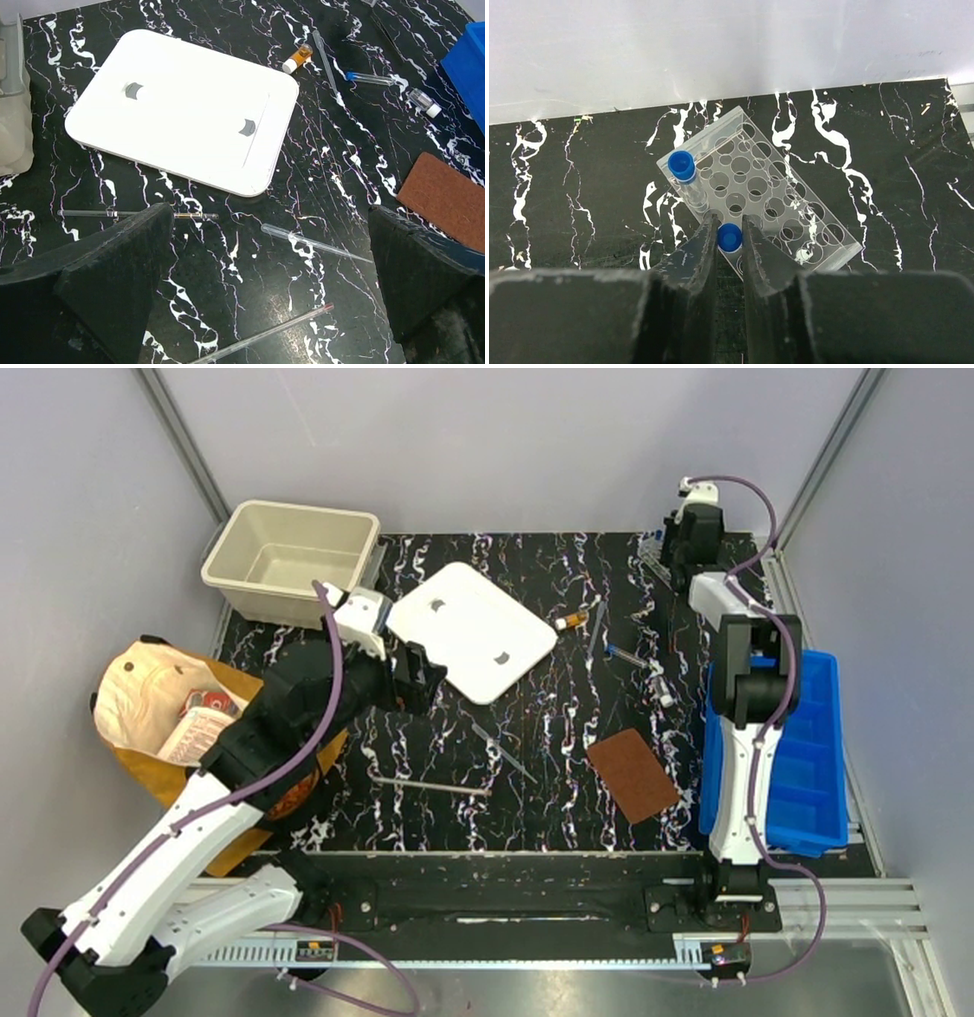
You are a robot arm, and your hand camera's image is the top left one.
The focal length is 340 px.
Input: Could you work out how far sideways the hand needs to shift to line up with the long thin rod located at column 254, row 338? A rough figure will do.
Output: Close to 19 mm to the left.
Input: What's the depth to the long thin rod located at column 254, row 338? A rough figure will do.
Output: It's roughly 390 mm from the lens.
